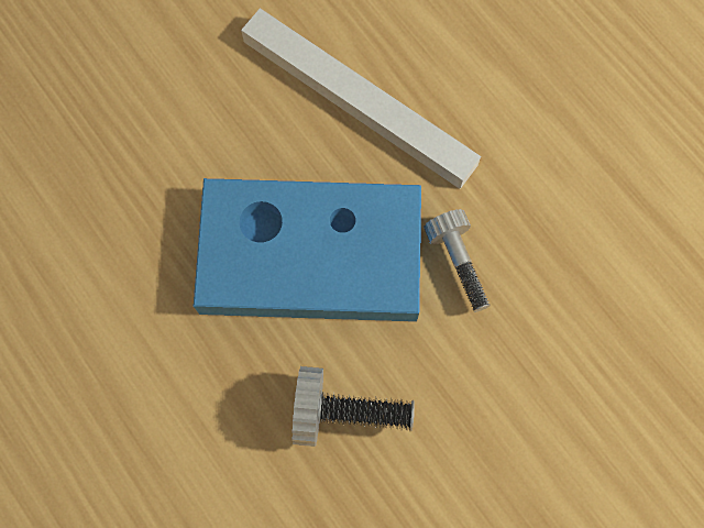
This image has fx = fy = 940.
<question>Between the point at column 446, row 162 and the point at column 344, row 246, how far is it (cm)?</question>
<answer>4.6 centimetres</answer>
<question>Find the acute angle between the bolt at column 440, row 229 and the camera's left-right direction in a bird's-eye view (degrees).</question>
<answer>69°</answer>
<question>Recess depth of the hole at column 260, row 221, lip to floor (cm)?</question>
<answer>0.9 centimetres</answer>
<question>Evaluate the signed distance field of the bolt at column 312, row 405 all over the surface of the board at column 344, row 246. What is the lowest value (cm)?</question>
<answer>1.8 centimetres</answer>
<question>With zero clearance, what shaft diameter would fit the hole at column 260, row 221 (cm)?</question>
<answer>1.4 centimetres</answer>
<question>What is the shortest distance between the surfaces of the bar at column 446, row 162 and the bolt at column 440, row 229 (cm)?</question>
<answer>1.0 centimetres</answer>
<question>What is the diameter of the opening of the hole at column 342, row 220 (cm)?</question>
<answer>0.8 centimetres</answer>
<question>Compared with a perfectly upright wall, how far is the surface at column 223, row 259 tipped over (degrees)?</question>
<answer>90°</answer>
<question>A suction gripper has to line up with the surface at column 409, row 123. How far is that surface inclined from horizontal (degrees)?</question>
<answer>0°</answer>
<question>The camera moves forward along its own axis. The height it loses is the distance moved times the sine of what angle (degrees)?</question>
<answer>75°</answer>
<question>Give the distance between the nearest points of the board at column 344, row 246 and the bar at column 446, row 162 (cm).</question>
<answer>1.1 centimetres</answer>
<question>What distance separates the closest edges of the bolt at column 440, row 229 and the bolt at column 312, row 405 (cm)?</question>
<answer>3.5 centimetres</answer>
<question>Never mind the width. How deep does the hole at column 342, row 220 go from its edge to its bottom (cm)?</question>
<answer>0.8 centimetres</answer>
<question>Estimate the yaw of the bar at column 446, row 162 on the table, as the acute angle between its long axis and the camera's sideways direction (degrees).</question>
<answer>36°</answer>
